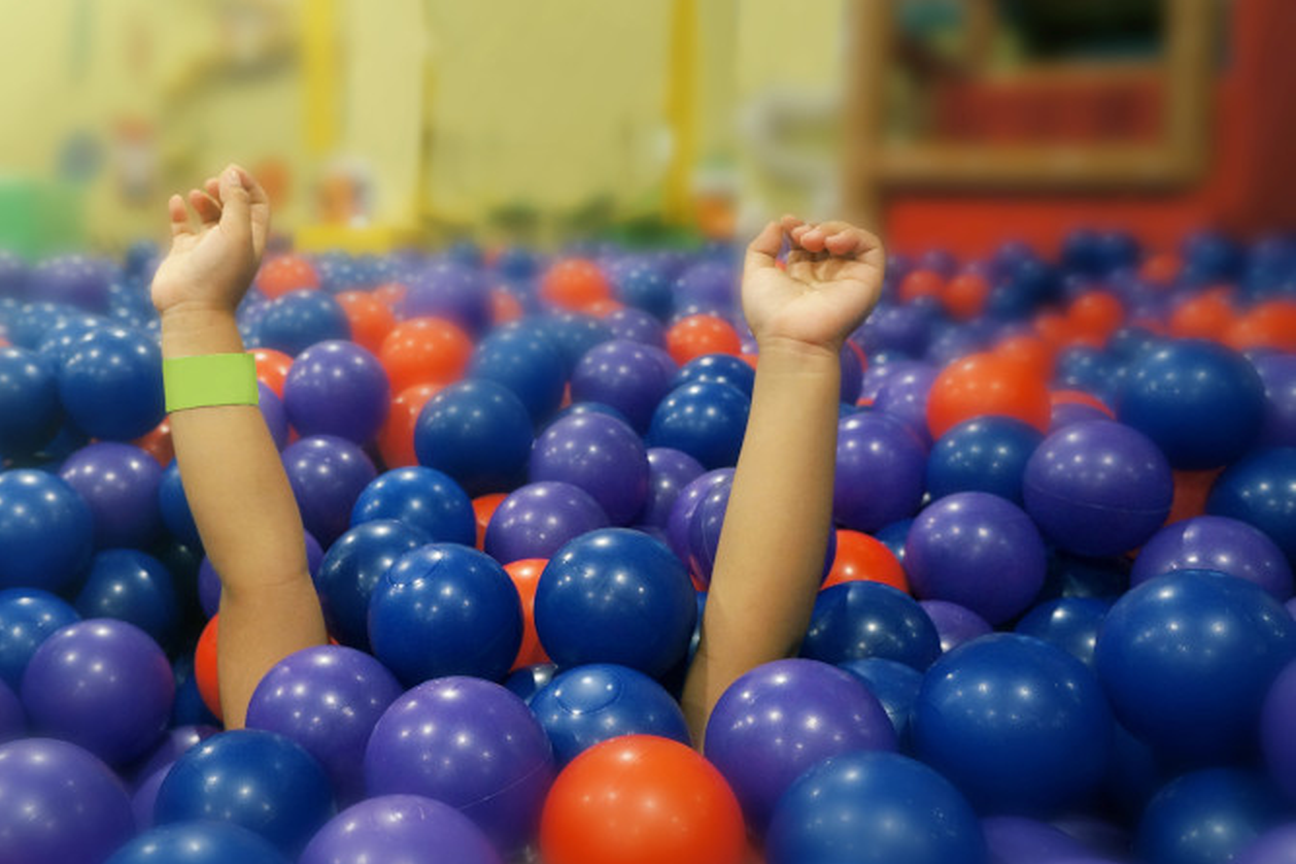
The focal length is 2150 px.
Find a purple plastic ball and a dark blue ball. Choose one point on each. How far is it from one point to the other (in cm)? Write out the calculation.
Purple plastic ball: pixel (401, 859), depth ≈ 72.4 cm
Dark blue ball: pixel (249, 787), depth ≈ 77.4 cm
Gap across the image ≈ 5.8 cm
Depth gap = 77.4 - 72.4 = 5.0 cm
Straight-line distance = sqrt(gap across the image^2 + depth gap^2) = sqrt(5.8^2 + 5.0^2) = 7.7 cm
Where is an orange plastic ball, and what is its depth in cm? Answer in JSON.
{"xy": [644, 831], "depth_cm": 73.6}
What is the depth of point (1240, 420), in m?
1.039
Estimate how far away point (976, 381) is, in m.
1.151
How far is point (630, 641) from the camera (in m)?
0.883
